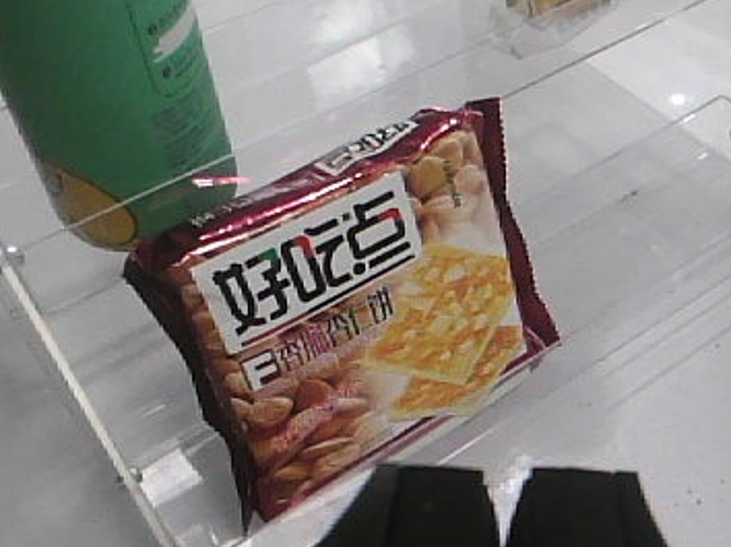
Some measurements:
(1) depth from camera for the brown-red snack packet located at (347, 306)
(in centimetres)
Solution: 35.9cm
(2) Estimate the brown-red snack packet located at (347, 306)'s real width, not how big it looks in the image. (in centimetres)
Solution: 13.6cm
